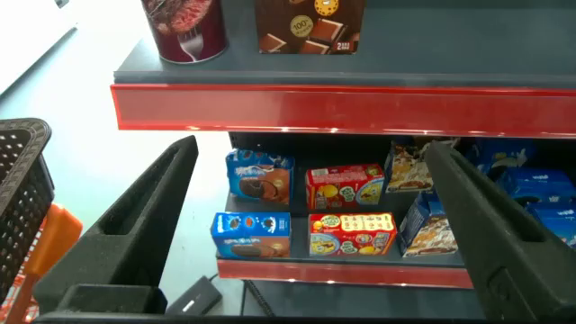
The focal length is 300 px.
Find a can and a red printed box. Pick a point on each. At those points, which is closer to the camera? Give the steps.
Can: pixel (184, 21), depth ≈ 24.1 cm
Red printed box: pixel (340, 185), depth ≈ 58.2 cm
Compare the depths: 24.1 < 58.2
Closer: can
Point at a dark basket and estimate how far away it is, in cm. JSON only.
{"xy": [27, 187], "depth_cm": 27.4}
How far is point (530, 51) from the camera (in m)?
0.271
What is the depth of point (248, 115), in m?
0.262
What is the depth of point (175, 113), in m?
0.263
